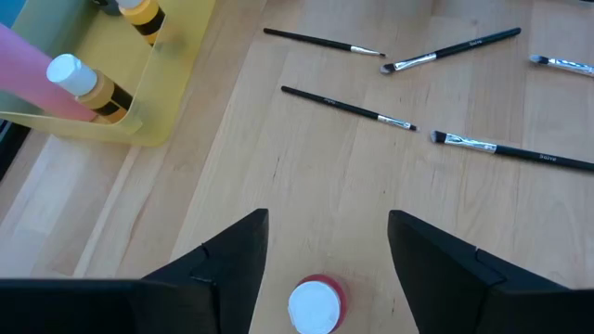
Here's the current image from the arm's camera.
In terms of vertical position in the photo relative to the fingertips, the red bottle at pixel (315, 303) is further down.
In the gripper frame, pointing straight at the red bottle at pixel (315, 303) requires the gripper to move down.
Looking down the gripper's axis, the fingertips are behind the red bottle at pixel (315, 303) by 1.0 in.
